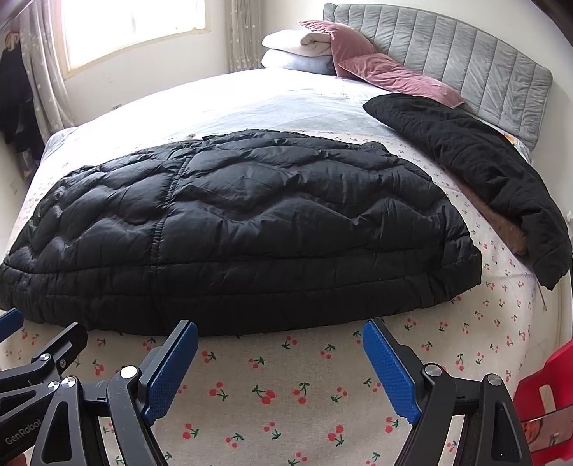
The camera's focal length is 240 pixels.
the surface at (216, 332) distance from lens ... 17 centimetres
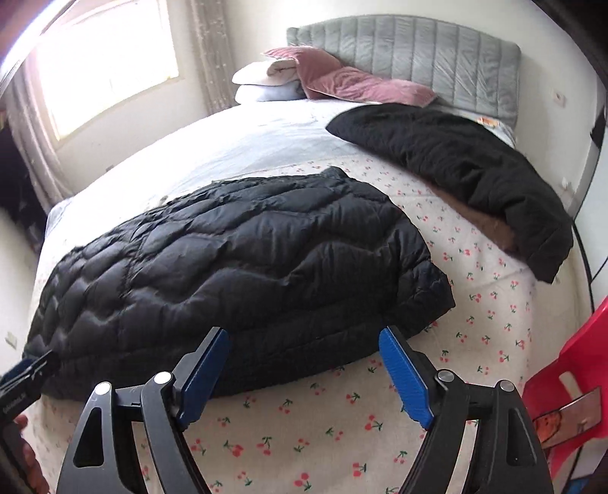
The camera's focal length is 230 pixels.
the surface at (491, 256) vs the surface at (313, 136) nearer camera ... The surface at (491, 256)
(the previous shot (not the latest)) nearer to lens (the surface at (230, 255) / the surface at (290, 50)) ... The surface at (230, 255)
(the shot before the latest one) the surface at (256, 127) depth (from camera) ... 52 centimetres
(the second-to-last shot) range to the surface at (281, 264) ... 17 centimetres
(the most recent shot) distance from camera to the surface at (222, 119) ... 107 centimetres
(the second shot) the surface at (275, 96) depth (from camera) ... 126 centimetres
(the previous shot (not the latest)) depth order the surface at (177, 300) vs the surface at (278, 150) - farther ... The surface at (278, 150)
